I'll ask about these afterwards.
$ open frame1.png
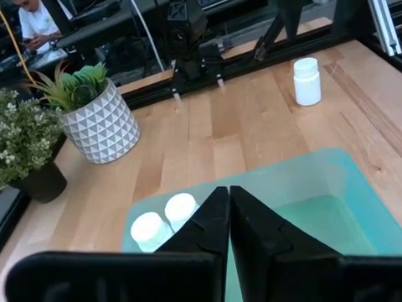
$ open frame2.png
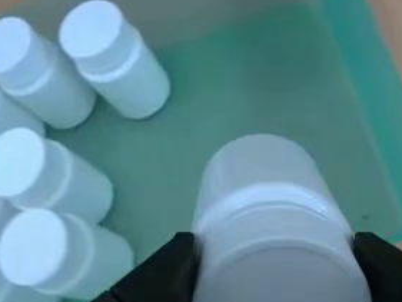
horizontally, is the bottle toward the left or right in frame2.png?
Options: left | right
left
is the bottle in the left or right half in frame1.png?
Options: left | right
right
